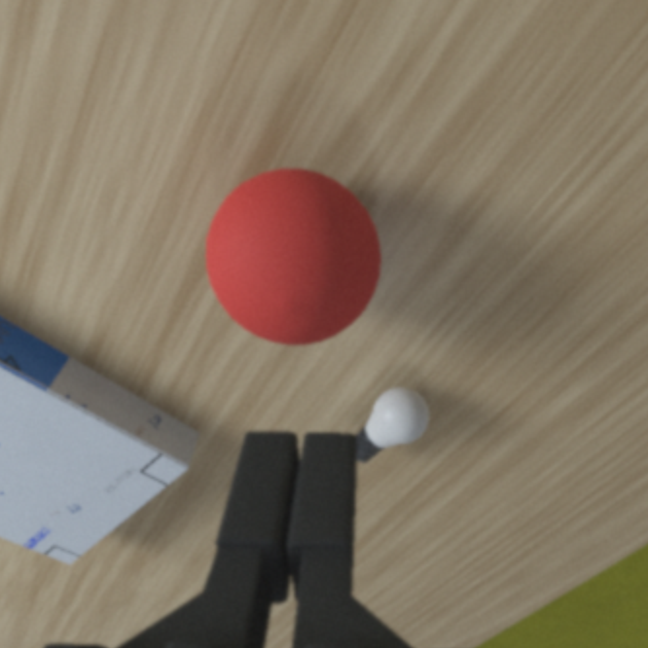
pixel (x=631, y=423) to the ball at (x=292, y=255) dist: 9.5 in
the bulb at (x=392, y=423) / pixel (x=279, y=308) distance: 4.4 in
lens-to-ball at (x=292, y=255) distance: 6.9 in
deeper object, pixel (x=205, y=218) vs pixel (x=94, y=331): pixel (x=94, y=331)
